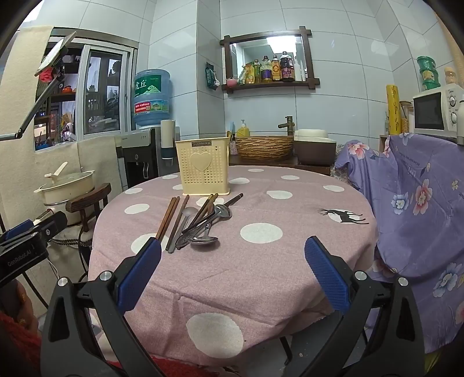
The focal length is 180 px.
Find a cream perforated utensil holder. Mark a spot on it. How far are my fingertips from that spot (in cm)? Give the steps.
Where the fingertips would meet: pixel (234, 236), depth ≈ 12.9 cm
Cream perforated utensil holder: pixel (204, 167), depth ≈ 46.4 cm
Ahead = object depth - fingertip depth = 46.4 - 12.9 = 33.5 cm
Right of the fingertips ≈ -7.6 cm
Down from the fingertips ≈ -9.0 cm
Distance = √(ahead² + right² + down²) = √(33.5² + (-7.6)² + (-9.0)²) = 35.5 cm
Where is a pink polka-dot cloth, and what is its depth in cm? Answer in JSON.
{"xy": [261, 270], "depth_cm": 20.3}
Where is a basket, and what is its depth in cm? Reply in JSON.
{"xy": [264, 148], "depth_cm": 95.3}
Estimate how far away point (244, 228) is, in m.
0.31
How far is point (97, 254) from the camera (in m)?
0.22
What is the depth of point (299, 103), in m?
1.17
